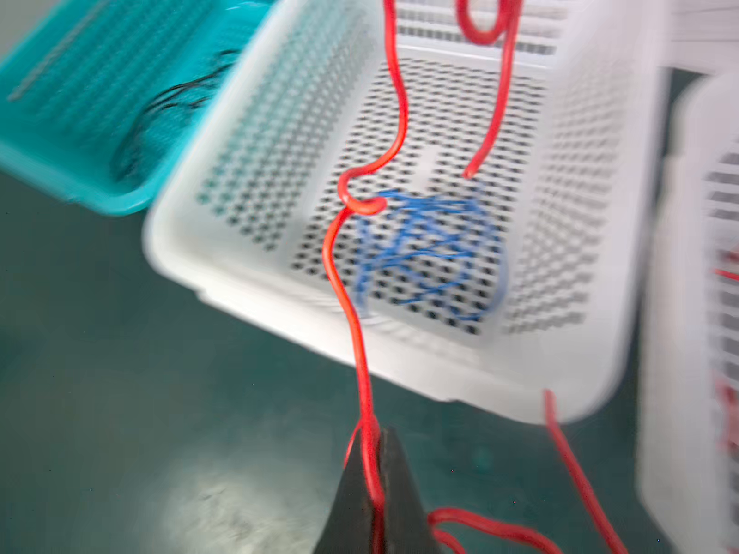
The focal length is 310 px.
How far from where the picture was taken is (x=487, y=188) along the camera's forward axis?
272mm

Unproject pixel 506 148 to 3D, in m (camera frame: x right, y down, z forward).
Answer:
(0.128, -0.112, 0.283)

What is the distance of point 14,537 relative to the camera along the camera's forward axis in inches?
10.22

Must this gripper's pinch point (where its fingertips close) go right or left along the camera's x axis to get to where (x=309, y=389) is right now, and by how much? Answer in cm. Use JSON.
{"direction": "left", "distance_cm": 4.8}

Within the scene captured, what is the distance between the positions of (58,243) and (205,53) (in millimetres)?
282

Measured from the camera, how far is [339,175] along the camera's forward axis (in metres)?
0.308

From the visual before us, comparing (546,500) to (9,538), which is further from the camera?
(9,538)

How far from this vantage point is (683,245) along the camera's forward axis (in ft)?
0.453

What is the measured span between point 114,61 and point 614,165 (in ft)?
1.626

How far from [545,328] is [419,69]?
287mm

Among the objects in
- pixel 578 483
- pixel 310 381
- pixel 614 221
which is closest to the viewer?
pixel 614 221

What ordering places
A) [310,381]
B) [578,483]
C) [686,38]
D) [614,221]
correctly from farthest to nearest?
[686,38]
[310,381]
[578,483]
[614,221]

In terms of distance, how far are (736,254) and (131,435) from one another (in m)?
0.492

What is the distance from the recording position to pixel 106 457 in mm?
266

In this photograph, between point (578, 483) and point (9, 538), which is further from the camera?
point (9, 538)

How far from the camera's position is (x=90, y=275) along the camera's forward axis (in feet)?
1.085

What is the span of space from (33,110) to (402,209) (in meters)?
0.383

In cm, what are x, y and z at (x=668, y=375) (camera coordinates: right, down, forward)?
(12.4, 3.8, 12.7)

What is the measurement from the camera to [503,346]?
0.698ft

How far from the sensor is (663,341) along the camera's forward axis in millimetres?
131

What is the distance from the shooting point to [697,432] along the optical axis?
11.7 centimetres

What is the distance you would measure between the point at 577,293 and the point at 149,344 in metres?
0.340

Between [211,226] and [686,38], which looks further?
[686,38]

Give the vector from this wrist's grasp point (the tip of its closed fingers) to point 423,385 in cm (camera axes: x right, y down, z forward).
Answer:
(2.3, -0.2, 4.6)

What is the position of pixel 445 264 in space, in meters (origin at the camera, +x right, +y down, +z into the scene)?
(0.064, -0.010, 0.257)

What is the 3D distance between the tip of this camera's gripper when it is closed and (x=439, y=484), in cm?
15.5

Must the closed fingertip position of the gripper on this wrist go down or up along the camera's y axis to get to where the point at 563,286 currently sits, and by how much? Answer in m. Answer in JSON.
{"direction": "up", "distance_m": 0.042}
